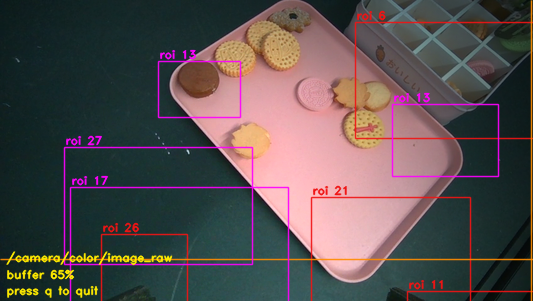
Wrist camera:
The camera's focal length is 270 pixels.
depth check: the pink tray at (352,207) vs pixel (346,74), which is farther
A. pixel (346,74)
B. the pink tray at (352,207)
A
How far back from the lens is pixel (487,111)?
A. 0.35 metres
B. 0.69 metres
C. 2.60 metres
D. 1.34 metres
A
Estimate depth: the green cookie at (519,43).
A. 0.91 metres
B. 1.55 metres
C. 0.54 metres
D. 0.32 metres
D
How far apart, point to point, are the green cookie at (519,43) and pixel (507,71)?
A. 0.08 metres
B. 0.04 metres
B
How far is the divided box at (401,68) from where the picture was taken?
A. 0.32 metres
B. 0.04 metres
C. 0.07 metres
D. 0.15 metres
A
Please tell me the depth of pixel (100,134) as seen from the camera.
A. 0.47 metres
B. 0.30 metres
B
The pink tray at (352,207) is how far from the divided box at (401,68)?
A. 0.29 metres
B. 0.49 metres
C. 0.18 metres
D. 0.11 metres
C
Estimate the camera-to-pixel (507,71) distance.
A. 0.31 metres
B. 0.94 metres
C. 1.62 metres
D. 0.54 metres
A
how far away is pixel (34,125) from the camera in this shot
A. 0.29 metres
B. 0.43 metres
A
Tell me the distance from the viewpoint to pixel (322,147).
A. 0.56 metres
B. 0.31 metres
B
